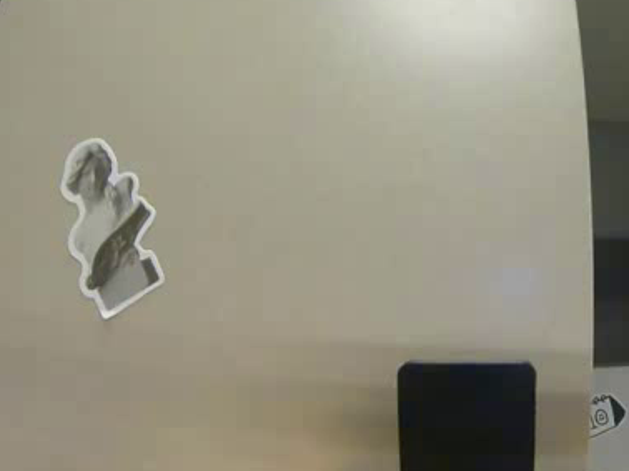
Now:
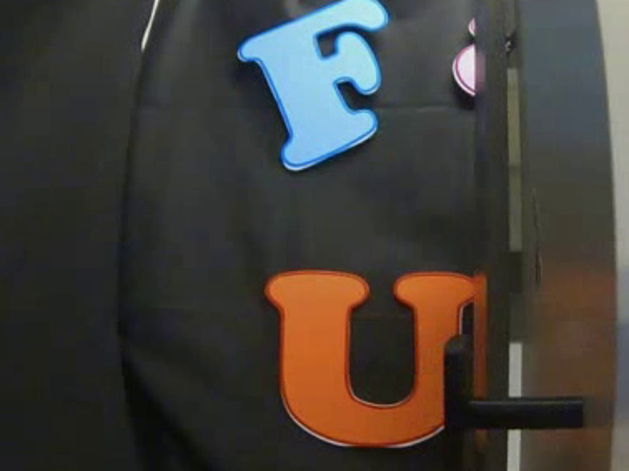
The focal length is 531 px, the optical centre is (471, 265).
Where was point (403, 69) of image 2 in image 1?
hidden
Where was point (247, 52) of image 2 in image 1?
hidden
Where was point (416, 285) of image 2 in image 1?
hidden
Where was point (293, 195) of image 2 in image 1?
hidden
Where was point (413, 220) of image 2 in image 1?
hidden
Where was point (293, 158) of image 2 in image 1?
hidden
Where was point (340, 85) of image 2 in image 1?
hidden
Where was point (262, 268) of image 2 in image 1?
hidden
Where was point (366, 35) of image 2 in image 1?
hidden
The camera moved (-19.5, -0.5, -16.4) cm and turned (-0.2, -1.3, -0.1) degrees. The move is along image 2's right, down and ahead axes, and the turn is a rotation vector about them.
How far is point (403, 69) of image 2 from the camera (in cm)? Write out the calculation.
Match in image 1: hidden, so can't triangulate
Depth by eye: about 73.5 cm
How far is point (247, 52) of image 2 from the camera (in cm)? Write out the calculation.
Match in image 1: hidden, so can't triangulate
Depth by eye: about 71.7 cm
